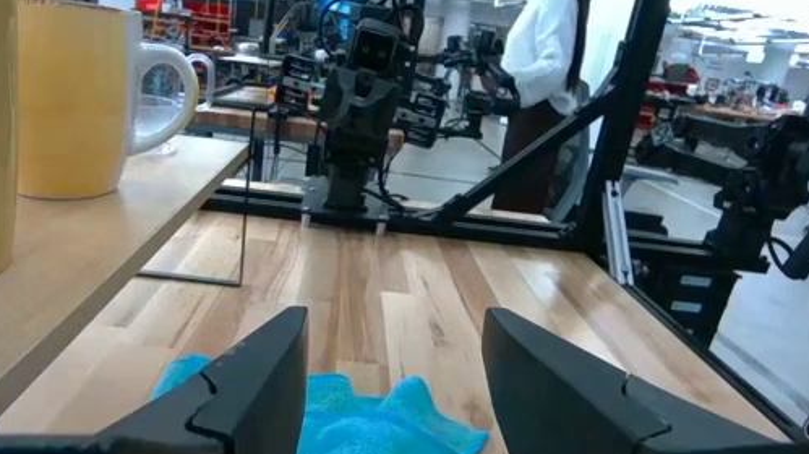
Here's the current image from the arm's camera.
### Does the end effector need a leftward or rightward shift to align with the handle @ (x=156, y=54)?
Left for the handle @ (x=156, y=54).

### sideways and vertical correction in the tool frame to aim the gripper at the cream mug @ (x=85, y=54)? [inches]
It's 5.8 inches to the left and 2.2 inches up in the gripper's frame.

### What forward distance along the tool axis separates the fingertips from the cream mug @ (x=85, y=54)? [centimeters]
18.0 centimeters along the approach axis.

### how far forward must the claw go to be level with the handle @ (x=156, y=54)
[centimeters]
About 22.2 centimeters.

